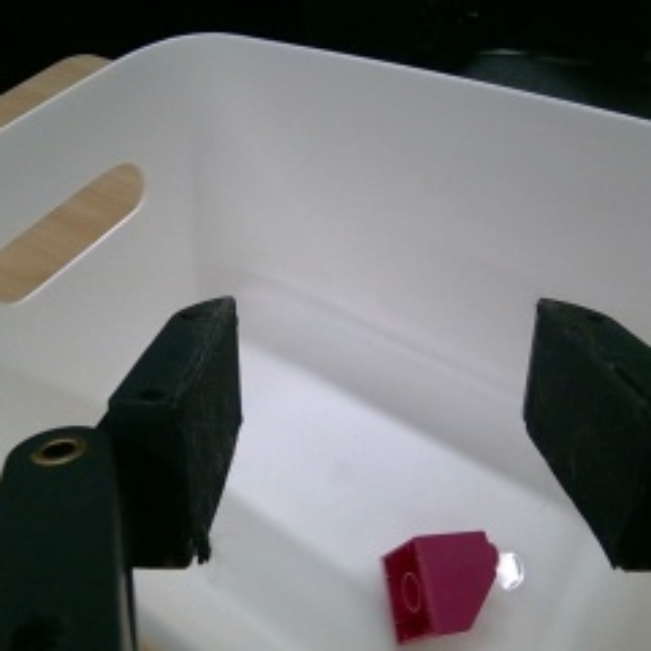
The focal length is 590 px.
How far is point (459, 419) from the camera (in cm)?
28.0
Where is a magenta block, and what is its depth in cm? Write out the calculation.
Pixel: (440, 581)
Edge pixels: (388, 594), (495, 575)
Size in the image = sqrt((495 - 388)^2 + (594 - 575)^2) = 109 px
Real size: about 4.2 cm
Depth = focal length * real size / size in the image = 590 * 4.2 / 109 = 22.7 cm
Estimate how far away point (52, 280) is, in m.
0.247
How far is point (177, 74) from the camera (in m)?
0.253
